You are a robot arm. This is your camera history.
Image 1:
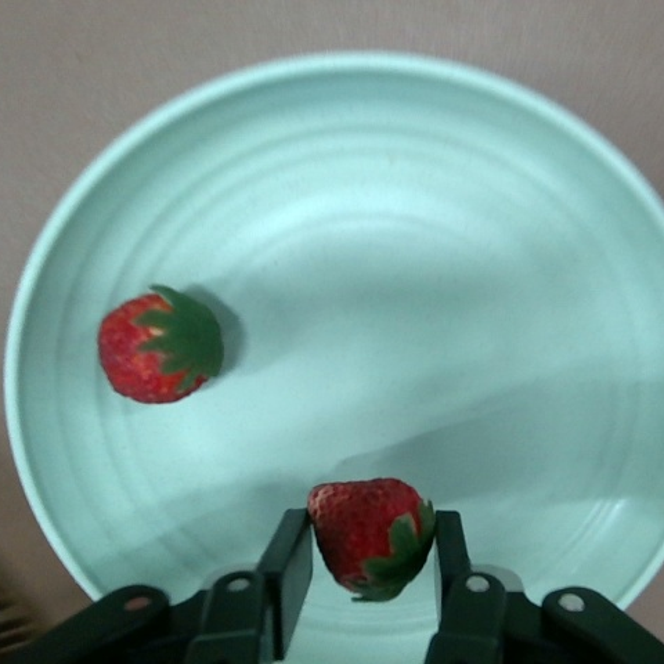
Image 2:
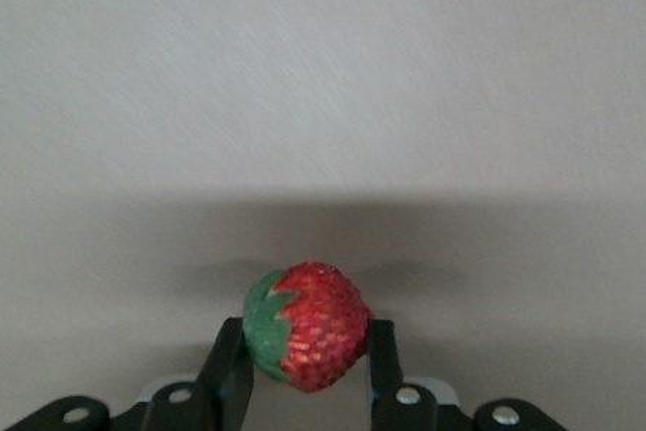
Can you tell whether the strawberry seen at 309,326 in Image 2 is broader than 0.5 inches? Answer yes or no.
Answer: Yes.
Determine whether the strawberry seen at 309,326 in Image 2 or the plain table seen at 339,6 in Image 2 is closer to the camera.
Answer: The strawberry.
